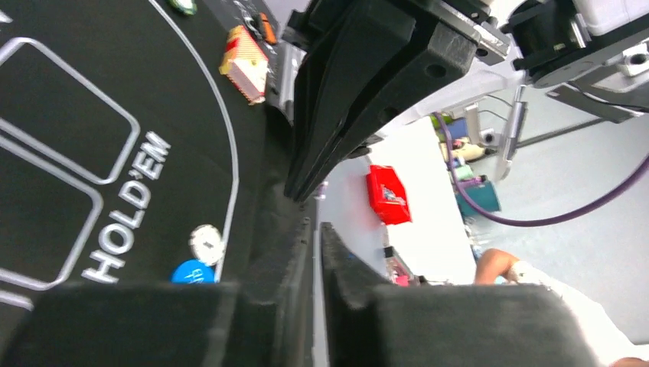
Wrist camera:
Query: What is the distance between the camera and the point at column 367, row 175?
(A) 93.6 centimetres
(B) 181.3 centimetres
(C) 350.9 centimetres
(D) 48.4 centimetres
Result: (A) 93.6 centimetres
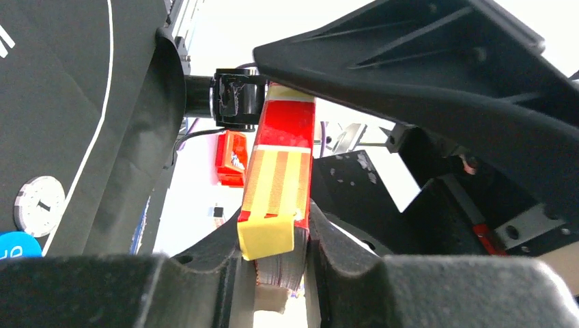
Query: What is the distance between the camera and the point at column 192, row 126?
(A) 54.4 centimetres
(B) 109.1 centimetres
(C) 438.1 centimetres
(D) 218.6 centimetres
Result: (A) 54.4 centimetres
